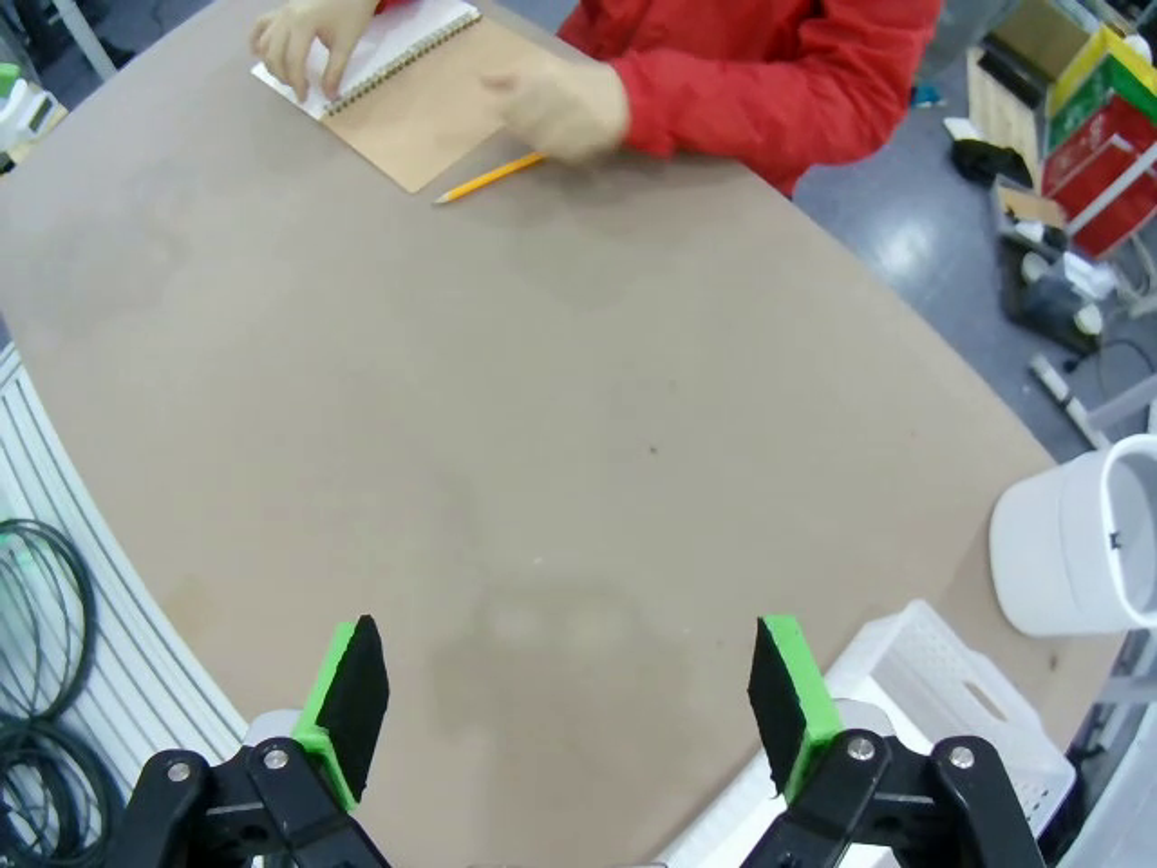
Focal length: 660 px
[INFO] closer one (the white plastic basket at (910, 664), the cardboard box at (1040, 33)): The white plastic basket.
